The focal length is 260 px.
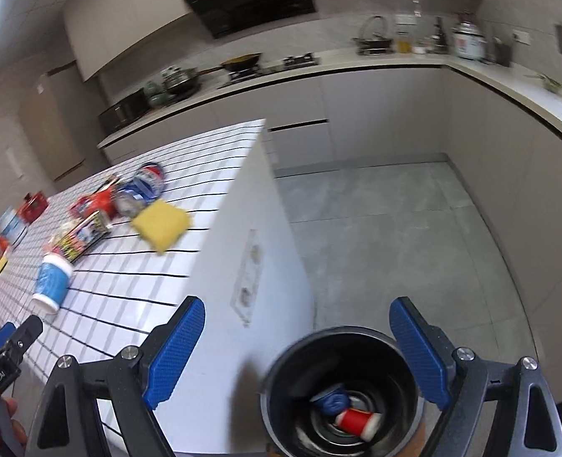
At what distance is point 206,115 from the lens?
5.422 ft

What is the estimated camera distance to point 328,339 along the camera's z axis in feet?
1.224

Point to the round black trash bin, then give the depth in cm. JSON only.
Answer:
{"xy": [342, 399], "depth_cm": 45.2}

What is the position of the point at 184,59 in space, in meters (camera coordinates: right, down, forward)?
(-0.884, -1.496, 1.810)

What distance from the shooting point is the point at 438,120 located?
55.01 inches

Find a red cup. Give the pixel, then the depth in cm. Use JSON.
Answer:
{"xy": [356, 422], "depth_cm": 40.4}

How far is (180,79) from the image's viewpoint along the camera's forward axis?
169.4cm

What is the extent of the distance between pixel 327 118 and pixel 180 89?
120.2 centimetres

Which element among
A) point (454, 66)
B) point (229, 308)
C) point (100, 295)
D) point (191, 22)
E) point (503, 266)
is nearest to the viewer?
point (100, 295)

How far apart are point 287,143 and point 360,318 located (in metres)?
1.267

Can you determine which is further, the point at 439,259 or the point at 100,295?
the point at 439,259

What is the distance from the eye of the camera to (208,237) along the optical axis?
0.324 m

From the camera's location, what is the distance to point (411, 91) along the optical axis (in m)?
1.306

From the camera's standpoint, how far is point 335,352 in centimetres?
40.3

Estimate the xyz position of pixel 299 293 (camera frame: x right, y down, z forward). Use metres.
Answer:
(0.063, 0.225, 0.872)

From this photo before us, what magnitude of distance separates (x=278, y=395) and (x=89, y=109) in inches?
112.03

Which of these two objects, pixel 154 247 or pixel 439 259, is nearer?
pixel 154 247

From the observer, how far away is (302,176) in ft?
6.290

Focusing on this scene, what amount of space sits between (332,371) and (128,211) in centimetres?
48.4
